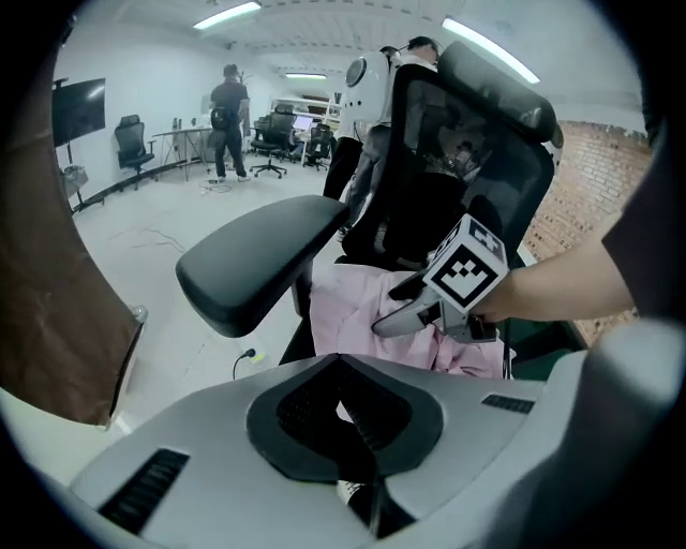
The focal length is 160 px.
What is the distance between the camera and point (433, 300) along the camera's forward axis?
7.50 inches

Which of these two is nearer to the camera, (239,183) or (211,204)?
(211,204)

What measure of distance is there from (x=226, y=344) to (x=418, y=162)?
930 millimetres

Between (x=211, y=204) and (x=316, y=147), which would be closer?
(x=211, y=204)

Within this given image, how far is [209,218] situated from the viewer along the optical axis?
1195 mm

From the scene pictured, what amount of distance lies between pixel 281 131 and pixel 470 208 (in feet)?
10.110

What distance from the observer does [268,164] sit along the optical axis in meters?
2.464

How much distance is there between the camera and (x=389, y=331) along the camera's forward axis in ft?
0.767

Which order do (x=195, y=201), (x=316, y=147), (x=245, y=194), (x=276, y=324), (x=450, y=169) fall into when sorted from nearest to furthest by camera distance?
(x=450, y=169)
(x=276, y=324)
(x=195, y=201)
(x=245, y=194)
(x=316, y=147)

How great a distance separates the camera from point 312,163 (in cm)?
388.6

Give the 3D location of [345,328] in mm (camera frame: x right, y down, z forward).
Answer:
(9, 93, 249)

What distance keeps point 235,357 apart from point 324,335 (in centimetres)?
60.0

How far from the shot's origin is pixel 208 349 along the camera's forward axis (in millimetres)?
537

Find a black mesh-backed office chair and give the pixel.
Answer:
(460, 181)

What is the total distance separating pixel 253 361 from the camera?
23.39 inches

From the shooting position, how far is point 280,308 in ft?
2.674

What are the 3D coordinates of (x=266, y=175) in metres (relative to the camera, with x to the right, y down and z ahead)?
(-1.281, -1.662, 2.442)

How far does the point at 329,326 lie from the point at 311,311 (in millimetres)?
39
